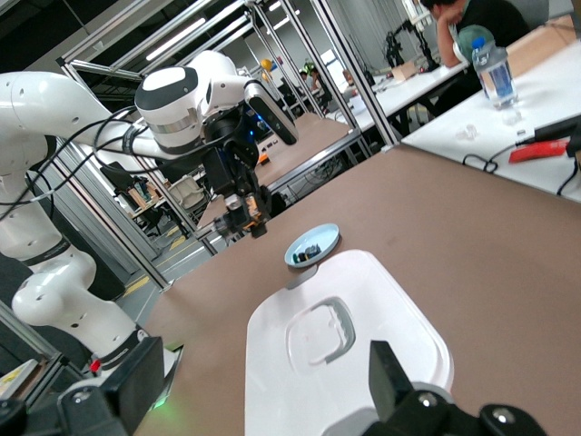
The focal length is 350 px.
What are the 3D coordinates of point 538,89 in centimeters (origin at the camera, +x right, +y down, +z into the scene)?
(79.1, -41.8, 111.8)

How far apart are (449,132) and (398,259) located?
2.255 feet

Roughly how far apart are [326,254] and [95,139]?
612 mm

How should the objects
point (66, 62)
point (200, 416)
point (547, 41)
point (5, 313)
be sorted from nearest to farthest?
point (200, 416) → point (547, 41) → point (5, 313) → point (66, 62)

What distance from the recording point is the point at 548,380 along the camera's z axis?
40.9 cm

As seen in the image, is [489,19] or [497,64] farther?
[489,19]

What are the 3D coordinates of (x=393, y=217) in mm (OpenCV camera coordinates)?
(270, -5, 941)

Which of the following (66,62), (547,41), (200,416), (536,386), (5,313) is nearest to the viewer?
(536,386)

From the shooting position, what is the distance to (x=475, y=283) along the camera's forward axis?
1.940 feet

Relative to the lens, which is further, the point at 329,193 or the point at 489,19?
the point at 489,19

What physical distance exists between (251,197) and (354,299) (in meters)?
0.210

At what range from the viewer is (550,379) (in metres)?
0.408

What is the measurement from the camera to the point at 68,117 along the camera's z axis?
0.599 meters

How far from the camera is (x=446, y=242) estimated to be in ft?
2.388

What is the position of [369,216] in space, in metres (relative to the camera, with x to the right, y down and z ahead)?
(0.224, -0.008, 1.022)

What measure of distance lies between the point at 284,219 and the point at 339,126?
4.002 ft

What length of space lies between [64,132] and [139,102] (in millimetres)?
223

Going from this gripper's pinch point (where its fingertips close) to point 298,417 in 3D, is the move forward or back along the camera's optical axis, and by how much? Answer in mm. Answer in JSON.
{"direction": "forward", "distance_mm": 212}

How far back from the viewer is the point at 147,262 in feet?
5.117

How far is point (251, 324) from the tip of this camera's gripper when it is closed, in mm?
438

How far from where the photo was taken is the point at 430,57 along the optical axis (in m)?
2.315

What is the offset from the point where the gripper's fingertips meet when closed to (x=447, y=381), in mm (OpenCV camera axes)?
(156, 93, 163)

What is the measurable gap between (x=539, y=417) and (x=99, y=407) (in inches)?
18.16

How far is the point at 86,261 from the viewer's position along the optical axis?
84.3 centimetres

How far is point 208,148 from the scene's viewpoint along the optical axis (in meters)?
0.514

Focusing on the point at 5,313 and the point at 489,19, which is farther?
the point at 489,19

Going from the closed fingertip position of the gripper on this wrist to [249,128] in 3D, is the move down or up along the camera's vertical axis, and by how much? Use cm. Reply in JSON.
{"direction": "up", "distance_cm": 19.2}
